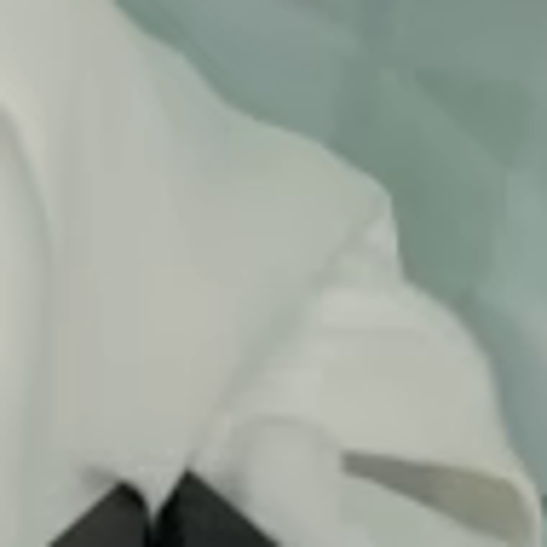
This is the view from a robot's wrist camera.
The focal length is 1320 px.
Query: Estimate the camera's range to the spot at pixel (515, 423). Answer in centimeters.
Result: The depth is 27.9 centimeters.
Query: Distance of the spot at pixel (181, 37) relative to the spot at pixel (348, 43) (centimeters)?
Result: Approximately 3.8 centimeters.
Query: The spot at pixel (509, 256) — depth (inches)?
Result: Approximately 10.9 inches.
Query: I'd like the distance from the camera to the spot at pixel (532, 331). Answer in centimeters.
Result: Around 27.6 centimeters.
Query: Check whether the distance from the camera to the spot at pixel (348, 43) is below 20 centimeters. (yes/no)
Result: no
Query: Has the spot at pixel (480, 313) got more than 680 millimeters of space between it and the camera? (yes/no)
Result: no
